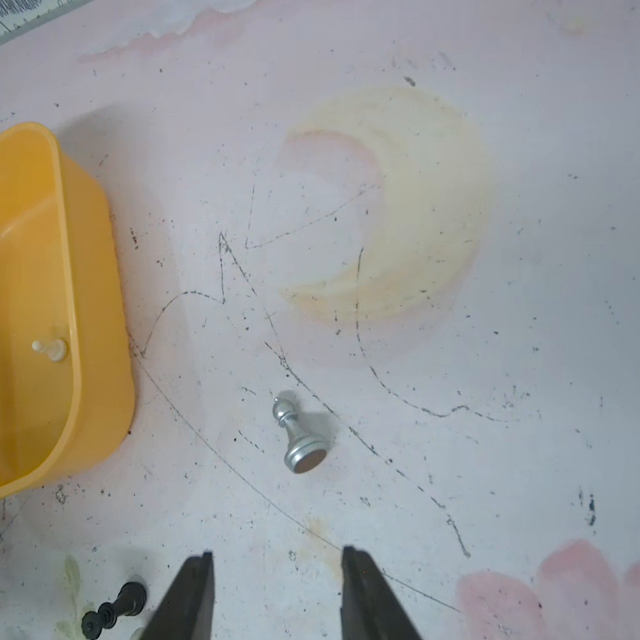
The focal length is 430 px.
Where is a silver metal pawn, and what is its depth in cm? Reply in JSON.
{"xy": [308, 445], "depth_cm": 22.9}
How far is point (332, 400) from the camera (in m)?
0.252
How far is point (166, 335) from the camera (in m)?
0.306
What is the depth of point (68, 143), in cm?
39.4
